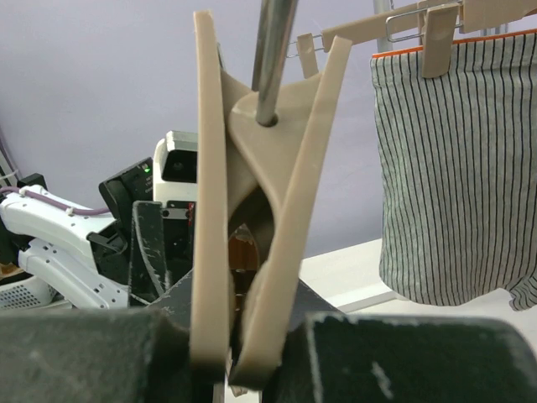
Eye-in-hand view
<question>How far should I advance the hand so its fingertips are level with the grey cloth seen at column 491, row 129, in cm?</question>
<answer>14.5 cm.</answer>
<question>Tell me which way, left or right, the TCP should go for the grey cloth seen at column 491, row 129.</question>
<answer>Right.</answer>
